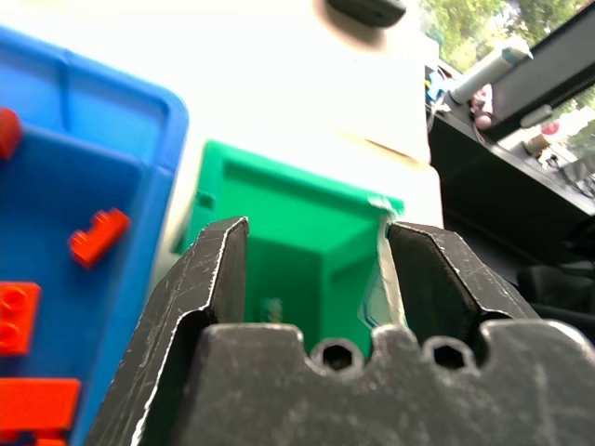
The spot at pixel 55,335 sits 17.1 cm from the camera.
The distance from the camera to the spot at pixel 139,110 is 19.5 cm.
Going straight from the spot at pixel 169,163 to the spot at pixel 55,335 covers 9.8 cm.
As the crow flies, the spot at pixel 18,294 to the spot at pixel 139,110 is 10.7 cm.
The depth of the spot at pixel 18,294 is 16.8 cm.
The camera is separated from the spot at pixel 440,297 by 7.3 cm.
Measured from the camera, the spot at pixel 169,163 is 17.9 cm away.
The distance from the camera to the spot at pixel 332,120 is 35.5 cm.
